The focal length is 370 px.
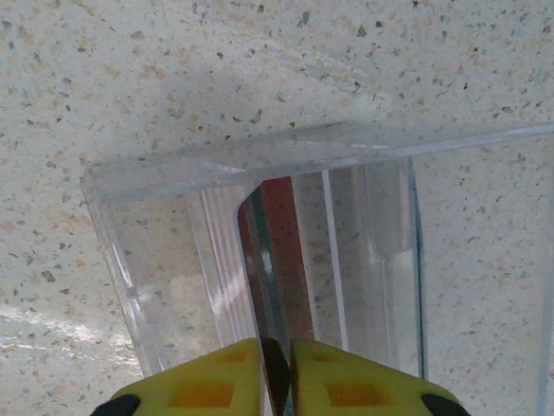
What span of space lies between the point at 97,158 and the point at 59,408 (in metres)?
0.101

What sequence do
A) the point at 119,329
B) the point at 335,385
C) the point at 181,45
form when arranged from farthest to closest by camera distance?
the point at 119,329, the point at 181,45, the point at 335,385

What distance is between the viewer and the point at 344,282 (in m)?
0.149

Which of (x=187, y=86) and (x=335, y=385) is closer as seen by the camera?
(x=335, y=385)

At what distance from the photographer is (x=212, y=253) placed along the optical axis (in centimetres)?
13.7

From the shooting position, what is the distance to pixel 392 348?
0.532ft

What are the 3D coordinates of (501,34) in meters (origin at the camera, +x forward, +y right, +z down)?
(0.135, 0.081, -0.063)

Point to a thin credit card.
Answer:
(273, 262)

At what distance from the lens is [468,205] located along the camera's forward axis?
15.0cm

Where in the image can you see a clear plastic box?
(484, 233)

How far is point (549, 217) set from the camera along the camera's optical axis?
159 millimetres

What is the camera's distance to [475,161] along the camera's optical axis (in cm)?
14.6

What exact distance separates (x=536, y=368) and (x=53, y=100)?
0.780 feet

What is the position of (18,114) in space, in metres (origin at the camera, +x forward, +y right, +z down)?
(0.114, -0.081, -0.029)

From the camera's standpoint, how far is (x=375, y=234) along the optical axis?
0.146 metres

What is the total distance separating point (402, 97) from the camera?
13.5 centimetres

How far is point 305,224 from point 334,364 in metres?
0.070

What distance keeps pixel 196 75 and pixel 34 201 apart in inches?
2.68

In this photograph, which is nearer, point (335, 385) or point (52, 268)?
point (335, 385)
